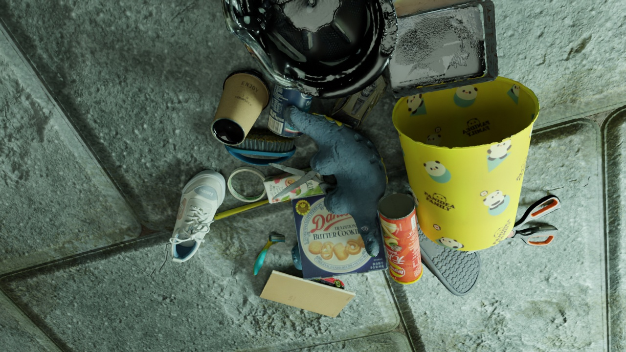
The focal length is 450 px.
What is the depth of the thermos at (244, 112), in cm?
81.6
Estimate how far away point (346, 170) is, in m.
0.82
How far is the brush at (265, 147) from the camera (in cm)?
90.2
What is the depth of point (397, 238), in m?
0.86
